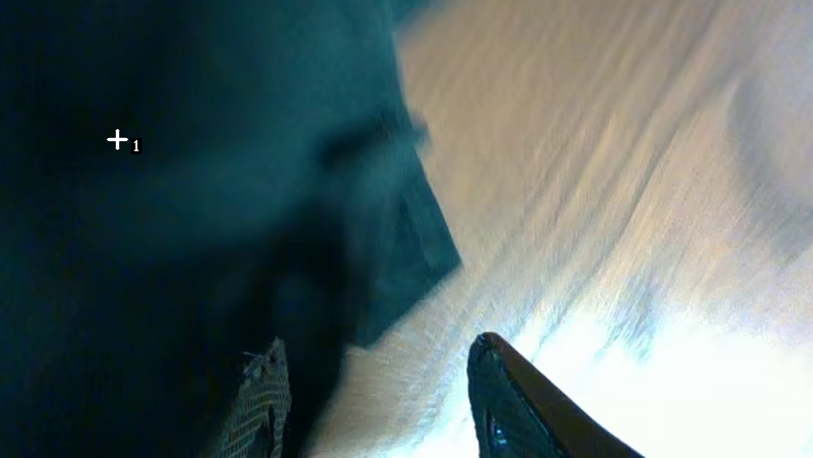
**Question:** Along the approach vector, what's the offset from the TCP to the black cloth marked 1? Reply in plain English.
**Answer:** The approach depth from the fingertips to the black cloth marked 1 is about 6.8 cm.

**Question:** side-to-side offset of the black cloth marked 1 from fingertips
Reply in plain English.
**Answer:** The left/right displacement of the black cloth marked 1 relative to the tool tip is 7.8 cm to the left.

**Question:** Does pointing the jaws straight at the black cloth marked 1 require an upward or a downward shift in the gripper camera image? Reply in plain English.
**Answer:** To aim directly at the black cloth marked 1, the end effector must shift, in its own camera frame, up.

